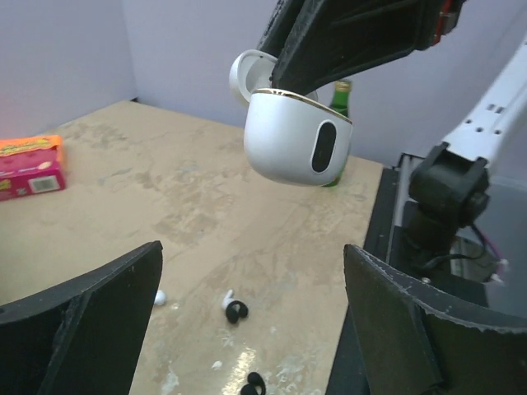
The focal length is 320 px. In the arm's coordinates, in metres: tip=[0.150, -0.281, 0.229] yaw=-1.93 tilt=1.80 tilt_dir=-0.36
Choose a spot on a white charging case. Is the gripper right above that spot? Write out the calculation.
White charging case: pixel (296, 144)
Going straight down, the gripper lands at: (251, 253)
Offset right in the picture ≈ 0.015 m
Offset up in the picture ≈ -0.004 m
Picture right, in the arm's axes = (cos(yaw), sin(yaw)) = (cos(-1.93), sin(-1.93)) = (-0.352, -0.936)
Picture up, in the arm's axes = (-sin(yaw), cos(yaw)) = (0.936, -0.352)
Move = offset right × picture right + offset up × picture up = 0.015 × (-0.352, -0.936) + (-0.004) × (0.936, -0.352) = (-0.009, -0.013) m
Goal = tip + move = (0.150, -0.281) + (-0.009, -0.013) = (0.141, -0.294) m
Distance to move = √((-0.009)² + (-0.013)²) = 0.016 m
Lined up (within 0.02 m)? 0.016 < 0.02, so yes
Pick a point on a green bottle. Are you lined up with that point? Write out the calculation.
Green bottle: pixel (339, 91)
Going straight down, the gripper lands at: (251, 253)
Offset right in the picture ≈ 0.130 m
Offset up in the picture ≈ 0.411 m
Picture right, in the arm's axes = (cos(yaw), sin(yaw)) = (cos(-1.93), sin(-1.93)) = (-0.352, -0.936)
Picture up, in the arm's axes = (-sin(yaw), cos(yaw)) = (0.936, -0.352)
Move = offset right × picture right + offset up × picture up = 0.130 × (-0.352, -0.936) + 0.411 × (0.936, -0.352) = (0.339, -0.266) m
Goal = tip + move = (0.150, -0.281) + (0.339, -0.266) = (0.489, -0.547) m
Distance to move = √(0.339² + (-0.266)²) = 0.431 m
Lined up (within 0.02 m)? 0.431 ≥ 0.02, so no
